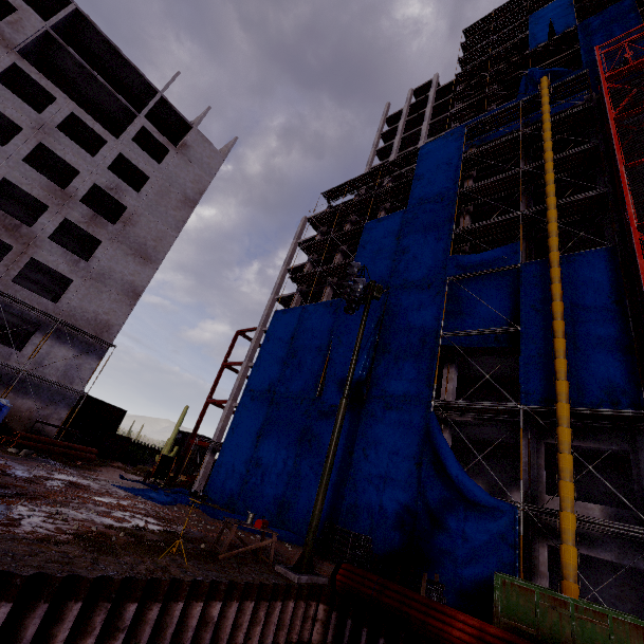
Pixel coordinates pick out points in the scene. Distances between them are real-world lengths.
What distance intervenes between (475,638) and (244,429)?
19.8 meters

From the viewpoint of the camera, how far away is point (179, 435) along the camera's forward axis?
42406mm

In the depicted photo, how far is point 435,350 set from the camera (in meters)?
18.8

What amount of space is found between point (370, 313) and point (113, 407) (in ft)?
101

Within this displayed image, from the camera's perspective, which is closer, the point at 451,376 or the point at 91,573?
the point at 91,573

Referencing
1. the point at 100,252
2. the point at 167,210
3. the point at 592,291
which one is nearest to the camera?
the point at 592,291

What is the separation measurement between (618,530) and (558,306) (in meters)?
8.82

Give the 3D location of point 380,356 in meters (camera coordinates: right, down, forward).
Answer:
(3.62, 2.16, 20.89)

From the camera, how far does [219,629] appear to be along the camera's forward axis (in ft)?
24.7

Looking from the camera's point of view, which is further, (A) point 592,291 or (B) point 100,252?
(B) point 100,252

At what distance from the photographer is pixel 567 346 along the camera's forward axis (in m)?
14.8

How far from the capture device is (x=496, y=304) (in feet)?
60.6

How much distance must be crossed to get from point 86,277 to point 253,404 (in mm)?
16639

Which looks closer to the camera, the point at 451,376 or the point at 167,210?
the point at 451,376

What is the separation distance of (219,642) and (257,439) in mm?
16468

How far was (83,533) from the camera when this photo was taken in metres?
8.13

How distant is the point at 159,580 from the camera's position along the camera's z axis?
6.70 metres

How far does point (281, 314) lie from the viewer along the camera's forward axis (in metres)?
30.2

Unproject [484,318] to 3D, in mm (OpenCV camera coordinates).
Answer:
(8944, -167, 18497)

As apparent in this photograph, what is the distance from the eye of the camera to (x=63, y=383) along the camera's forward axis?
82.3 ft

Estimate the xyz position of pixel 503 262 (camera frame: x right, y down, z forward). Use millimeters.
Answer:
(10232, -3318, 18959)

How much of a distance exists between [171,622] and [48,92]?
35969mm

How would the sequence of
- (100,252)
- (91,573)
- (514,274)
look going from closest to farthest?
(91,573), (514,274), (100,252)
